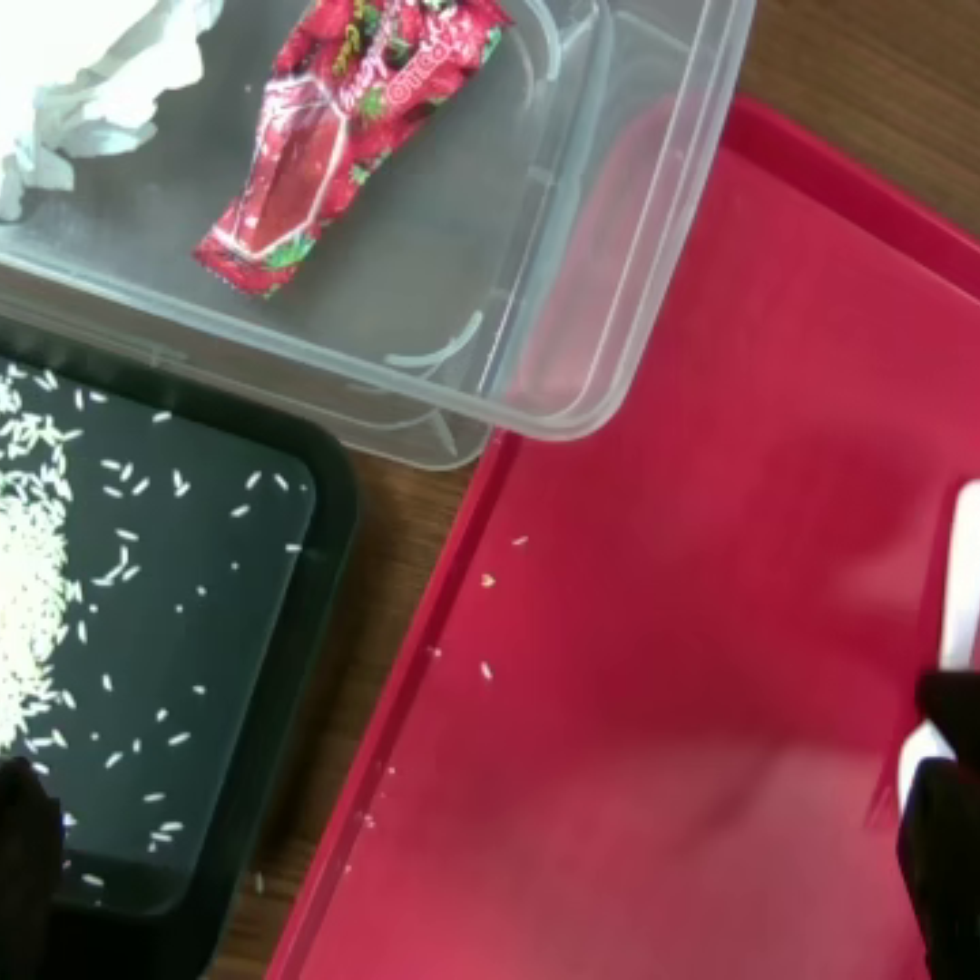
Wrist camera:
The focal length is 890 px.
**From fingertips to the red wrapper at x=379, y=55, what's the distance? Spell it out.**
ten inches

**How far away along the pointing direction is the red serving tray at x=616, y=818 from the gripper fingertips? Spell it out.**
seven inches

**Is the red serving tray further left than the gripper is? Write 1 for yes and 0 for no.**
0

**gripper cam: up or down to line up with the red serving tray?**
down

